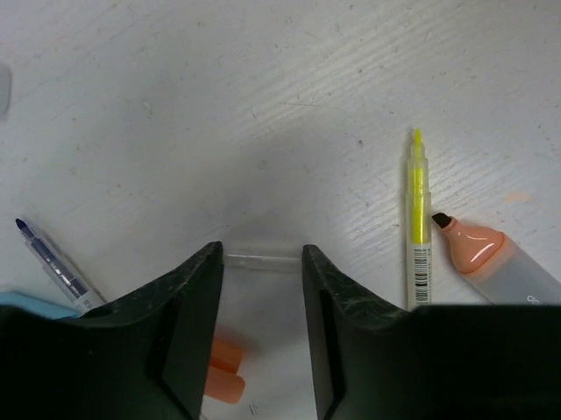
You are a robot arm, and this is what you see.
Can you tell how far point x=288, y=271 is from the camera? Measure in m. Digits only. 0.154
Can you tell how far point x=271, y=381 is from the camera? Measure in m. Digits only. 0.166
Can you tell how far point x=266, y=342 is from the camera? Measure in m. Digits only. 0.163
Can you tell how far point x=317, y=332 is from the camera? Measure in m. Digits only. 0.087
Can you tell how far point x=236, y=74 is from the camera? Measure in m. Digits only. 0.139
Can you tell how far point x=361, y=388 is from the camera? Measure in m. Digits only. 0.057
